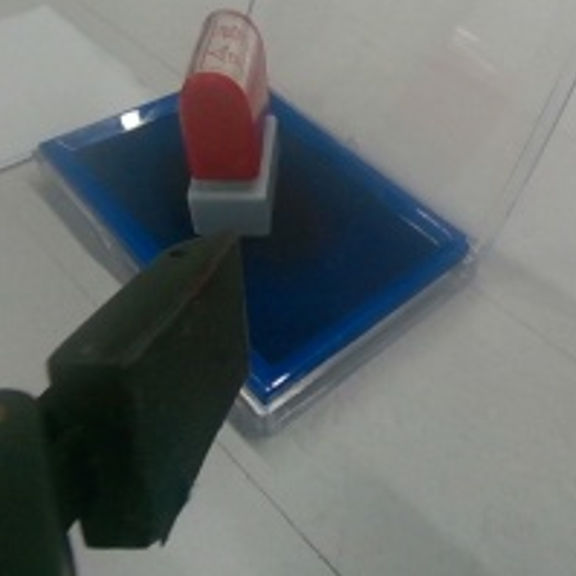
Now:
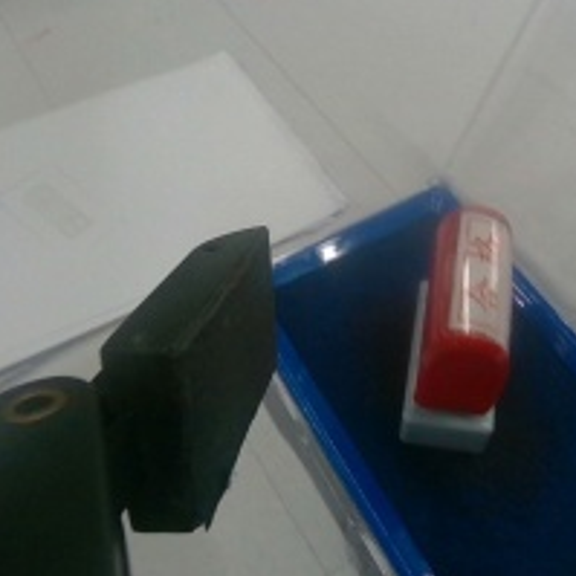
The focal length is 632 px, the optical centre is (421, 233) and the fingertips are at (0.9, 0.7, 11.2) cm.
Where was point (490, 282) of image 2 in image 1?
[232, 48]
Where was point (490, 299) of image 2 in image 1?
[231, 58]
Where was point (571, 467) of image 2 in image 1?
[346, 236]
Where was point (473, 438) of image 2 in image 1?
[253, 212]
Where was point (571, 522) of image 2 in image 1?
[345, 270]
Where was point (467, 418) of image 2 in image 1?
[241, 188]
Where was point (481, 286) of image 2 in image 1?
[223, 49]
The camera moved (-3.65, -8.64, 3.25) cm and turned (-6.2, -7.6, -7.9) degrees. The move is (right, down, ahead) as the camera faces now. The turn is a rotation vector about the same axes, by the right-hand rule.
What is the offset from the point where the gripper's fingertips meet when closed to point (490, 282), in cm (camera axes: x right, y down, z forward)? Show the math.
In image 1: (232, 48)
Lens distortion: small
With the camera's turn undone = (232, 48) rotated by (6.2, 7.6, 7.9) degrees = (346, -42)
Parallax in y = -42 - 282 = -324 px
Pixels from centre = -42 - 233 = -275 px
Depth = (focal length * move down - pixels from centre * move ahead) / parallax = (632 * (-8.64) - (-275) * 3.25) / (-324) = (-5460.48 - (-893.75)) / (-324) = -4566.73 / (-324) = 14.1 cm
Right of the camera = (x - centre x) * depth / focal length = (490 - 421) * 14.1 / 632 = 1.5 cm
Down from the camera = (y - centre y) * depth / focal length = (282 - 233) * 14.1 / 632 = 1.1 cm
Offset = (right, down, depth) - fingertips = (1.5, 1.1, 14.1) - (0.9, 0.7, 11.2) = (0.6, 0.4, 2.9) cm
Between the fingers? no
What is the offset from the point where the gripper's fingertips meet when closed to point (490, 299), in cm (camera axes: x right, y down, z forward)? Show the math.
In image 1: (231, 58)
Lens distortion: small
With the camera's turn undone = (231, 58) rotated by (6.2, 7.6, 7.9) degrees = (344, -31)
Parallax in y = -31 - 299 = -330 px
Pixels from centre = -31 - 233 = -264 px
Depth = (focal length * move down - pixels from centre * move ahead) / parallax = (632 * (-8.64) - (-264) * 3.25) / (-330) = (-5460.48 - (-858)) / (-330) = -4602.48 / (-330) = 13.9 cm
Right of the camera = (x - centre x) * depth / focal length = (490 - 421) * 13.9 / 632 = 1.5 cm
Down from the camera = (y - centre y) * depth / focal length = (299 - 233) * 13.9 / 632 = 1.5 cm
Offset = (right, down, depth) - fingertips = (1.5, 1.5, 13.9) - (0.9, 0.7, 11.2) = (0.6, 0.8, 2.7) cm
Between the fingers? no
